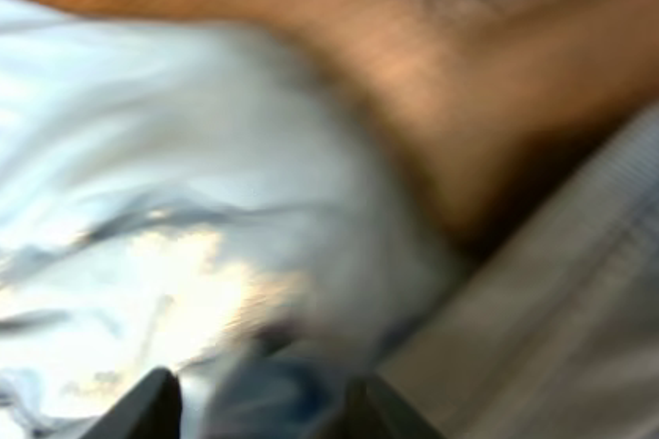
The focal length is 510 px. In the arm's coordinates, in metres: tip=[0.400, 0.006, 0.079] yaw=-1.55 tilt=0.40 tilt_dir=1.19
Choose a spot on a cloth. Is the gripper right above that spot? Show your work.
Cloth: at (82, 199)
Spot straight below the gripper: (341, 270)
Gap right in the image ≈ -0.092 m
Gap up in the image ≈ 0.014 m
Image right, in the arm's axes = (cos(yaw), sin(yaw)) = (cos(-1.55), sin(-1.55)) = (0.021, -1.000)
Image up, in the arm's axes = (-sin(yaw), cos(yaw)) = (1.000, 0.021)
Move = gap right * image right + gap up * image up = -0.092 * (0.021, -1.000) + 0.014 * (1.000, 0.021) = (0.012, 0.092) m
Goal = tip + move = (0.400, 0.006) + (0.012, 0.092) = (0.412, 0.098) m
Length of the move = sqrt(0.012^2 + 0.092^2) = 0.093 m
Lined up (within 0.02 m)? 0.093 >= 0.02, so no
